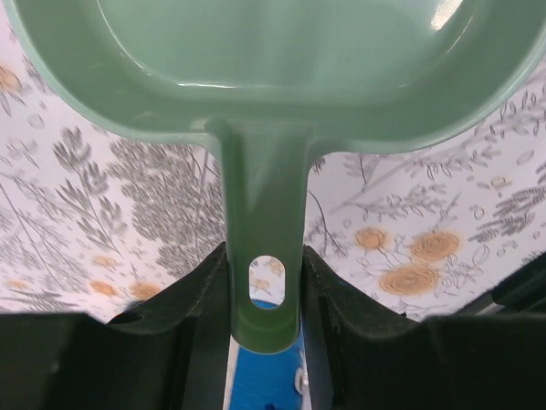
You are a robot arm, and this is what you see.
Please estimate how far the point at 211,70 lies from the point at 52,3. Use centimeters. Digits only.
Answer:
5.2
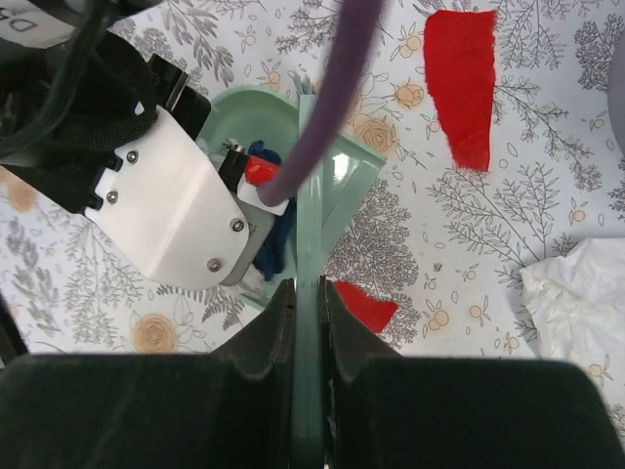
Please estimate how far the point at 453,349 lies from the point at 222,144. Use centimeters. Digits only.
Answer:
22.8
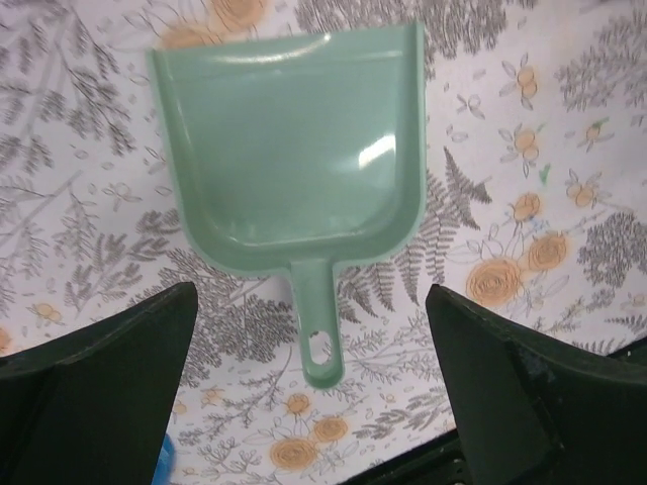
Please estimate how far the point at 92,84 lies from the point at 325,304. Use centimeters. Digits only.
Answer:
19.2
